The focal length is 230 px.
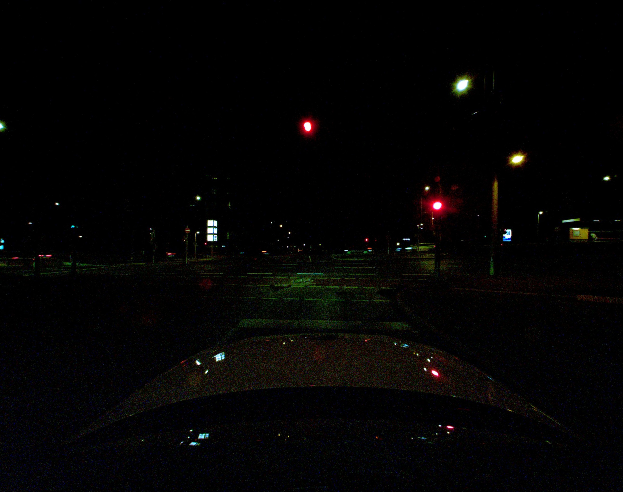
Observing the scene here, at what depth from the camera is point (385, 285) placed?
936 centimetres

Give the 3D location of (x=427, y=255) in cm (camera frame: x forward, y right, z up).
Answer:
(2855, 1370, -127)

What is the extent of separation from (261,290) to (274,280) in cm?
259

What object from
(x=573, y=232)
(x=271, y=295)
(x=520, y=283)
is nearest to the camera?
(x=271, y=295)

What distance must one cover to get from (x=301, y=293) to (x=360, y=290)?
2.15 metres

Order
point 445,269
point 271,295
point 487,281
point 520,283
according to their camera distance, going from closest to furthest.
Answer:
point 271,295 < point 520,283 < point 487,281 < point 445,269

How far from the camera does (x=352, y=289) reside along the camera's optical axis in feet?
27.8

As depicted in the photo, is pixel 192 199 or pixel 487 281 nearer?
pixel 487 281

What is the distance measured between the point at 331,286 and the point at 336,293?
1.30 metres

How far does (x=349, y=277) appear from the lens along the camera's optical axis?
1153 centimetres

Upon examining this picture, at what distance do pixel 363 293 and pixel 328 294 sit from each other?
3.98 ft

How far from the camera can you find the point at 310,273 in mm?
13743

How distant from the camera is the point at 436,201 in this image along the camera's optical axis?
8.61 m

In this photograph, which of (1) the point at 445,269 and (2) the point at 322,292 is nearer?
(2) the point at 322,292

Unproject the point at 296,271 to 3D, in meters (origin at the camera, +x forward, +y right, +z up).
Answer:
(14.95, -1.26, -1.68)

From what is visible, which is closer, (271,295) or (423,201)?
(271,295)

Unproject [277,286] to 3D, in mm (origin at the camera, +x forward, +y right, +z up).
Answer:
(9177, -1530, -1615)

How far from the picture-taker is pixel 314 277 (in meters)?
11.8

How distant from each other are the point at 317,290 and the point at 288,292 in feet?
3.56

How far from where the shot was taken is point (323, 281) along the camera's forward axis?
34.2ft

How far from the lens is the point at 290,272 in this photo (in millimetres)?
13930

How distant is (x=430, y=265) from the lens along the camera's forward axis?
691 inches

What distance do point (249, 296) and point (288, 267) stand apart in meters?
10.4
